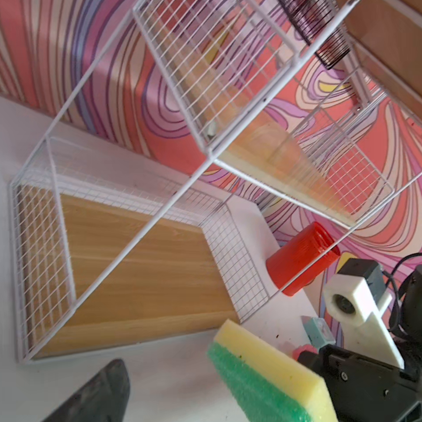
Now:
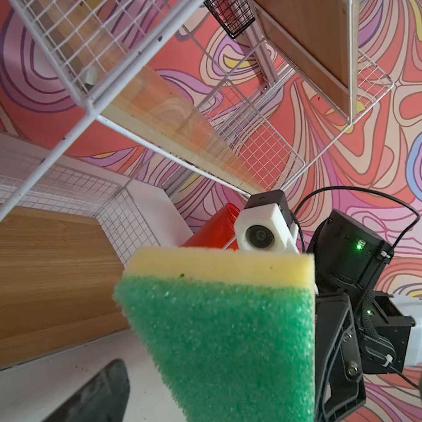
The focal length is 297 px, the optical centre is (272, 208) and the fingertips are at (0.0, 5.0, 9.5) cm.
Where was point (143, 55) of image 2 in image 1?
[252, 113]
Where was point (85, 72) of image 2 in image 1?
[208, 126]
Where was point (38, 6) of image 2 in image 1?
[179, 74]
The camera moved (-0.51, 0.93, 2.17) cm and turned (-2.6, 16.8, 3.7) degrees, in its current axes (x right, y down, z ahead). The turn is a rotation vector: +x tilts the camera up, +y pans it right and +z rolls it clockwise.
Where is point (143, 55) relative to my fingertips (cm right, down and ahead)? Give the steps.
Same point in image 1: (252, 113)
Lens distortion: small
Corrected for the turn = (252, 113) rotated by (2.6, -16.8, -3.7) degrees = (152, 95)
Disparity in y = 95 − 55 = 40 px
Pixels from centre = 95 − 208 = -113 px
Depth = (focal length × move down − pixels from centre × move ahead) / disparity = (297 × 0.93 − (-113) × 2.17) / 40 = (276.21 − (-245.21)) / 40 = 521.42 / 40 = 13.0 cm
Right of the camera ≈ -5.6 cm
Down from the camera ≈ -6.3 cm
Offset = (right, down, depth) − fingertips = (-5.6, -6.3, 13.0) − (0.0, 5.0, 9.5) = (-5.6, -11.3, 3.5) cm
Between the fingers? no
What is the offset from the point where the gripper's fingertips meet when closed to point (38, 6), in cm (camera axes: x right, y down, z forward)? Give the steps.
Same point in image 1: (179, 74)
Lens distortion: small
Corrected for the turn = (179, 74) rotated by (2.6, -16.8, -3.7) degrees = (55, 45)
Disparity in y = 45 − 6 = 39 px
Pixels from centre = 45 − 208 = -163 px
Depth = (focal length × move down − pixels from centre × move ahead) / disparity = (297 × 0.93 − (-163) × 2.17) / 39 = (276.21 − (-353.71)) / 39 = 629.92 / 39 = 16.2 cm
Right of the camera ≈ -12.8 cm
Down from the camera ≈ -10.3 cm
Offset = (right, down, depth) − fingertips = (-12.8, -10.3, 16.2) − (0.0, 5.0, 9.5) = (-12.8, -15.3, 6.7) cm
Between the fingers? no
